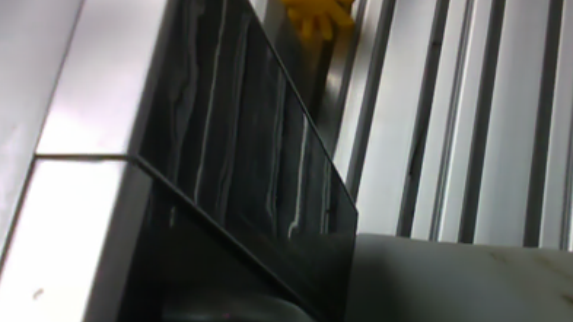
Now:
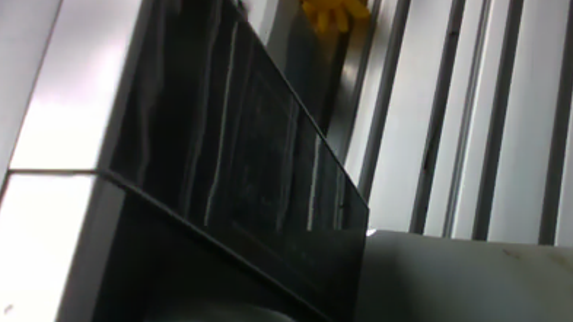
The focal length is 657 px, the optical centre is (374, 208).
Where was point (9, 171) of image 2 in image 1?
[36, 156]
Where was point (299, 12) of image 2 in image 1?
[285, 19]
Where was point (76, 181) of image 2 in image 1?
[105, 166]
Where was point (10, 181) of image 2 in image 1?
[37, 166]
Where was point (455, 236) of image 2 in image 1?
[442, 239]
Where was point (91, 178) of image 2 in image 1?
[120, 163]
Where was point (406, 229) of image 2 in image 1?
[393, 233]
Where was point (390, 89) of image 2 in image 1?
[374, 96]
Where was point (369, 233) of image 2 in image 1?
[358, 236]
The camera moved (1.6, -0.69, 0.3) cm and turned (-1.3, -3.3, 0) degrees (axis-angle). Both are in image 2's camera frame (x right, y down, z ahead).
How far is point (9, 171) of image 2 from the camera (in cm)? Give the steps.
Same point in image 1: (36, 156)
Lens distortion: small
Without the rotation = (36, 156) rotated by (1.3, 3.3, 0) degrees = (82, 143)
Shift in x = 82 - 9 = 73 px
Pixels from centre = 82 - 374 = -292 px
Depth = (focal length × move right - pixels from centre × move ahead) / shift = (657 × 1.6 - (-292) × 0.3) / 73 = (1051.2 - (-87.6)) / 73 = 1138.8 / 73 = 15.6 cm
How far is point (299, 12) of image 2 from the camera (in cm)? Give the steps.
Same point in image 1: (285, 19)
Lens distortion: small
Without the rotation = (285, 19) rotated by (1.3, 3.3, 0) degrees = (323, 4)
Shift in x = 323 - 299 = 24 px
Pixels from centre = 323 - 374 = -51 px
Depth = (focal length × move right - pixels from centre × move ahead) / shift = (657 × 1.6 - (-51) × 0.3) / 24 = (1051.2 - (-15.3)) / 24 = 1066.5 / 24 = 44.4 cm
